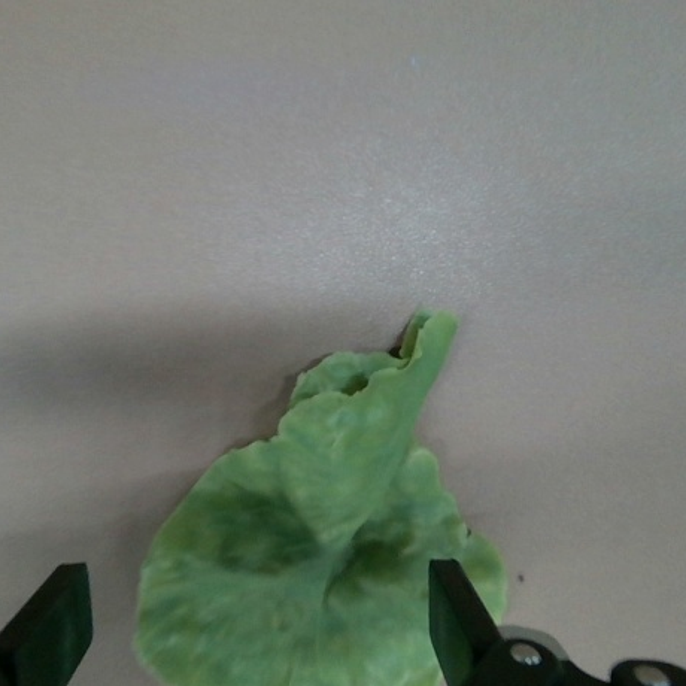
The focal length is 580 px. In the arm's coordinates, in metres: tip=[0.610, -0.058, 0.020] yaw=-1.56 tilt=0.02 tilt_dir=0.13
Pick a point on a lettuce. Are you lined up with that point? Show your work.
Lettuce: pixel (325, 583)
Going straight down, the gripper lands at: (265, 537)
Gap right in the image ≈ 0.019 m
Gap up in the image ≈ -0.016 m
Image right, in the arm's axes = (cos(yaw), sin(yaw)) = (cos(-1.56), sin(-1.56)) = (0.011, -1.000)
Image up, in the arm's axes = (-sin(yaw), cos(yaw)) = (1.000, 0.011)
Move = gap right · image right + gap up · image up = 0.019 · (0.011, -1.000) + (-0.016) · (1.000, 0.011) = (-0.016, -0.019) m
Goal = tip + move = (0.610, -0.058) + (-0.016, -0.019) = (0.594, -0.077) m
Distance to move = √((-0.016)² + (-0.019)²) = 0.025 m
Lined up (within 0.02 m)? 0.025 ≥ 0.02, so no
